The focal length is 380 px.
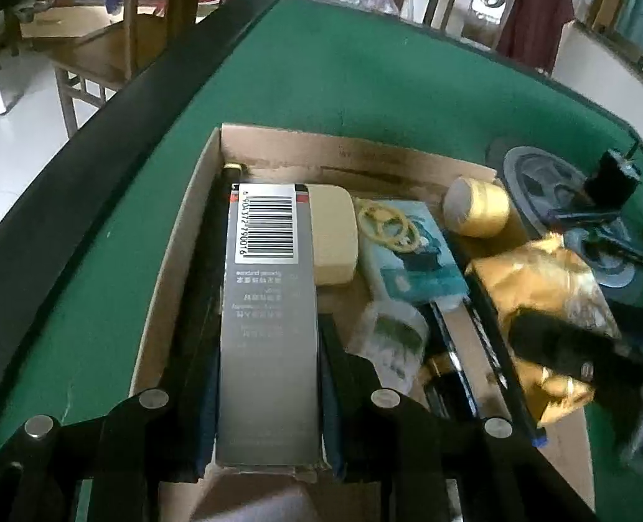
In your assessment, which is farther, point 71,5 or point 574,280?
point 71,5

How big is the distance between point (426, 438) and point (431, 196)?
0.212 m

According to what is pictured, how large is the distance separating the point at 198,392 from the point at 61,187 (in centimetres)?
19.8

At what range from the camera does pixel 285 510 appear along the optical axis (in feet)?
0.343

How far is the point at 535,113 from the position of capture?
450 mm

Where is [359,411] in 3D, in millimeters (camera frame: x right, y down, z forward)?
(9, 32, 77)

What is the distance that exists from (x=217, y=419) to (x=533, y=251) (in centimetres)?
13.7

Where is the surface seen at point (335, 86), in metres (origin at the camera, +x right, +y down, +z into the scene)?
(0.017, -0.171, 0.350)

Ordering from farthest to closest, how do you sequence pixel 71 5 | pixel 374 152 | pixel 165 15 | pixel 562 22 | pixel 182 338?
1. pixel 71 5
2. pixel 562 22
3. pixel 165 15
4. pixel 374 152
5. pixel 182 338

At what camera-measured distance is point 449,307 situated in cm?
20.0

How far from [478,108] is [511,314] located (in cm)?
35.3

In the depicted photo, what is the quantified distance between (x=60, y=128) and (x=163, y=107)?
4.549 feet

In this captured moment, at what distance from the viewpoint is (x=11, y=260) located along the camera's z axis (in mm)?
161

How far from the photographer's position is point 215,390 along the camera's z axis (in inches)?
3.44

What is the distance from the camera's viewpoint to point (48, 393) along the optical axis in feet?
0.438

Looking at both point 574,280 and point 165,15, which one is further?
point 165,15

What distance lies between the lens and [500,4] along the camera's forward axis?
0.959m

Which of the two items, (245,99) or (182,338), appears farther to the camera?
(245,99)

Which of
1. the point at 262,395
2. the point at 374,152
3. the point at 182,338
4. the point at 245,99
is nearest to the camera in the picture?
the point at 262,395

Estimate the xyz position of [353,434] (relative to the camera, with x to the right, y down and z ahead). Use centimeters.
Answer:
(0.7, 3.6, 7.3)

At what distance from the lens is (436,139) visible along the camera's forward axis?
0.329 m

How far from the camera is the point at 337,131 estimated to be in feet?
0.981

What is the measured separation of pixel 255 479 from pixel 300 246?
3.85 inches
